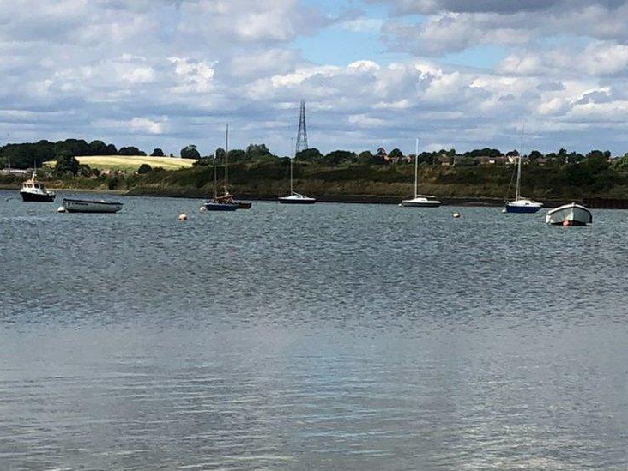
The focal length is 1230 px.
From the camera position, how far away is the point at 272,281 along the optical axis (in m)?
58.8

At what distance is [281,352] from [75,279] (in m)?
27.3

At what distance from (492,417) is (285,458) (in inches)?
218

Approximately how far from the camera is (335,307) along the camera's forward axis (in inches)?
1824

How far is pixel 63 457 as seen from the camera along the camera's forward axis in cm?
2081

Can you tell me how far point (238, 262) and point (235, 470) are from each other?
53.4m

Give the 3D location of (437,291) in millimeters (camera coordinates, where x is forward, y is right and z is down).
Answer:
(54465, 5468, 2478)

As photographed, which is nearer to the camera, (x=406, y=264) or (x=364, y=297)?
(x=364, y=297)

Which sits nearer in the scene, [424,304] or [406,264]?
[424,304]

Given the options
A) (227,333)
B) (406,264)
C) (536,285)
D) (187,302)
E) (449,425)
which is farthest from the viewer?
(406,264)

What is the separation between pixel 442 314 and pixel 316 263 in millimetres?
29409

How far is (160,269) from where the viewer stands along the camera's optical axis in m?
66.4

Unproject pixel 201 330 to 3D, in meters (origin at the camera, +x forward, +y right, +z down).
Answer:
(38.58, -3.53, 2.98)

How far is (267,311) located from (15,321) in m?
9.04

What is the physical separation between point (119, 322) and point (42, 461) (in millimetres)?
20072

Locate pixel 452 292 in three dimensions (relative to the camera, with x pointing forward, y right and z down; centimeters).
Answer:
(5426, 613, 251)

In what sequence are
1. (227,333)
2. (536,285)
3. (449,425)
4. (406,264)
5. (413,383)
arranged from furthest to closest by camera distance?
(406,264)
(536,285)
(227,333)
(413,383)
(449,425)

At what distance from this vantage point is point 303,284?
57.5 metres

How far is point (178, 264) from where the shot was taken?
7093cm

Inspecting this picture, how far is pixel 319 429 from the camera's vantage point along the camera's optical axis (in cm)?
2322

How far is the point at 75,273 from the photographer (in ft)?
206

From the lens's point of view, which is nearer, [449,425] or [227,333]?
[449,425]

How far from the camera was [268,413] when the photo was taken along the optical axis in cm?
2480
